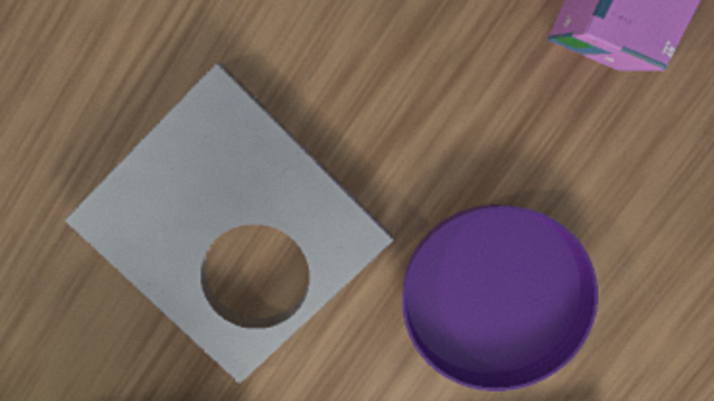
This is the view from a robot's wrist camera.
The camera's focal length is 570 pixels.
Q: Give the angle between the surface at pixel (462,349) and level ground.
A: 0 deg
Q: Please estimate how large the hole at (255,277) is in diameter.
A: 1.6 inches
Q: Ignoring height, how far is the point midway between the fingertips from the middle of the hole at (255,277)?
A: 0.8 inches
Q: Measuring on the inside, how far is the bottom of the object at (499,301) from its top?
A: 0.3 inches
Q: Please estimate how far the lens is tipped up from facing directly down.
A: 13 deg
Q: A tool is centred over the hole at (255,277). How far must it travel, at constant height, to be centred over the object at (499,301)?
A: 3.5 inches
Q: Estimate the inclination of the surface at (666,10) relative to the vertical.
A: 90 deg
